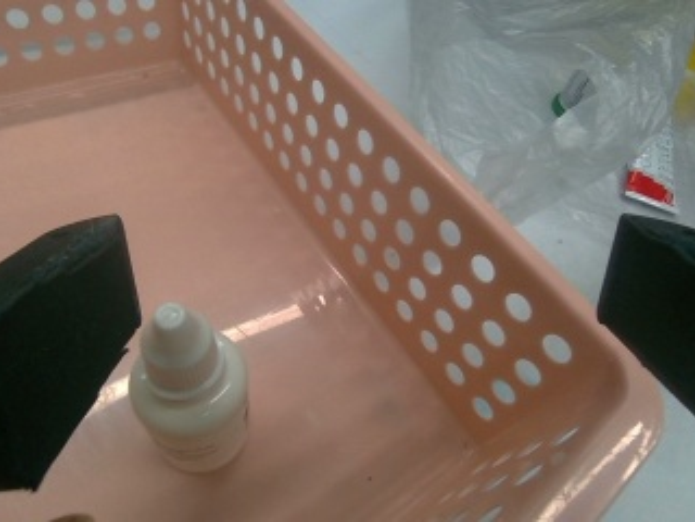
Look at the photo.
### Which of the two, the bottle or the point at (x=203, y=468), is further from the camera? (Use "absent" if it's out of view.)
the point at (x=203, y=468)

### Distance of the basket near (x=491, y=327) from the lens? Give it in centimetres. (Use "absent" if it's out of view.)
14.6 centimeters

